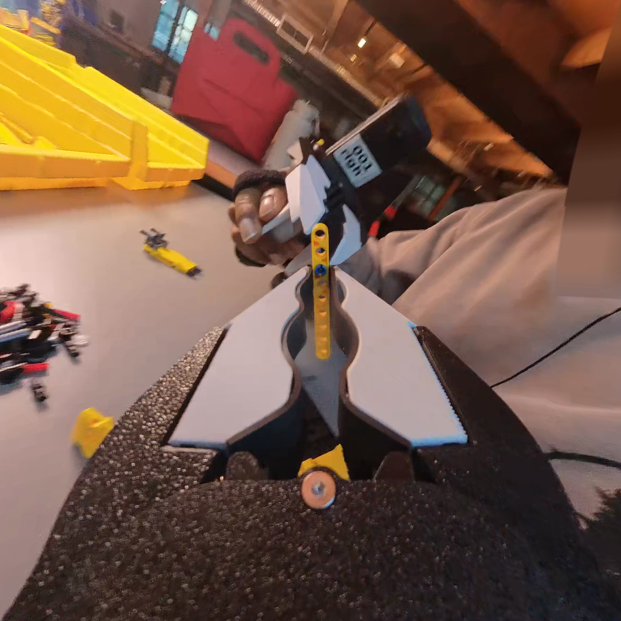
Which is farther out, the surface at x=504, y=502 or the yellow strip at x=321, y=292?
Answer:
the yellow strip at x=321, y=292
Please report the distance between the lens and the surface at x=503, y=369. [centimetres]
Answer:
23.2 centimetres
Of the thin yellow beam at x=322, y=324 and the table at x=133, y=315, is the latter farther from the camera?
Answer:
yep
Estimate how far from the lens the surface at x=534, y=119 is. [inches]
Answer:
138.3 inches
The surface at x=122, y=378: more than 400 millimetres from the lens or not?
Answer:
nope
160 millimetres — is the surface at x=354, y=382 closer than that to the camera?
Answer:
yep
